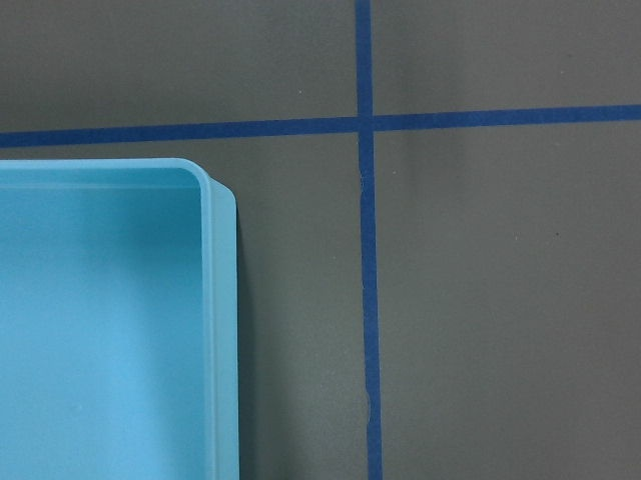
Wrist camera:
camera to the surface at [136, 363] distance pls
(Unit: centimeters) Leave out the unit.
32.2
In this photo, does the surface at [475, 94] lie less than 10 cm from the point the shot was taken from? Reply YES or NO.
NO
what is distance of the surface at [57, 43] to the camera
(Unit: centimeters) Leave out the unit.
31.0
